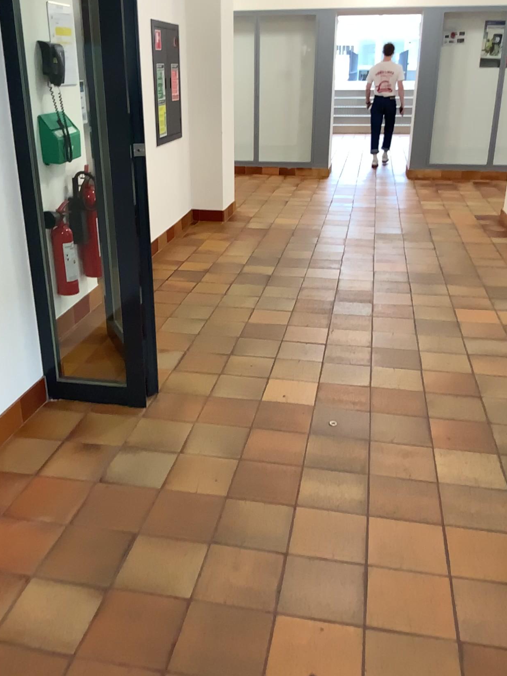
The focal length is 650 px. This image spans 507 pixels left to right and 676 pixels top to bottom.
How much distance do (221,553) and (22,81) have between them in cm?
197

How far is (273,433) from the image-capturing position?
2790 mm

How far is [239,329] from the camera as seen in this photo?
3859 mm

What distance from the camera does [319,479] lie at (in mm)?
2486

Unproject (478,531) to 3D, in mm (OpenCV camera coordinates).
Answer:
(750, 645, 2214)

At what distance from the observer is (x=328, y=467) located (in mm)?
2564

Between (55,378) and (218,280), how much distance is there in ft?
5.87

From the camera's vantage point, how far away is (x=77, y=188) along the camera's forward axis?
12.0 feet

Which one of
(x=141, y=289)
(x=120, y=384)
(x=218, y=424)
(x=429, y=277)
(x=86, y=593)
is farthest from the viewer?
(x=429, y=277)

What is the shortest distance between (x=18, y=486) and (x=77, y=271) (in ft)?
5.34

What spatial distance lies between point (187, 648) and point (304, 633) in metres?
0.32

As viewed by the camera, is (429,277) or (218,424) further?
(429,277)

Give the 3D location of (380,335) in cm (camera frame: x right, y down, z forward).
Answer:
(73, -1, 378)

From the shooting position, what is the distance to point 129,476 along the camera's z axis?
2.49m

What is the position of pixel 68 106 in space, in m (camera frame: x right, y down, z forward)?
(-1.02, -1.27, 3.51)

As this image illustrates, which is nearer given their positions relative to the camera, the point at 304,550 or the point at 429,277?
the point at 304,550

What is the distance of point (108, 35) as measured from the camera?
95.1 inches

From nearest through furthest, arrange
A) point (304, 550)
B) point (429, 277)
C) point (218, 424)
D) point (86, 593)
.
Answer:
point (86, 593) < point (304, 550) < point (218, 424) < point (429, 277)

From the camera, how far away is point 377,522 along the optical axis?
2.26 metres

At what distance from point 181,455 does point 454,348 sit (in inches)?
69.3

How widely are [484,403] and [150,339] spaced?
1.69 meters

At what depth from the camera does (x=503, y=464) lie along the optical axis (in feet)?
8.48
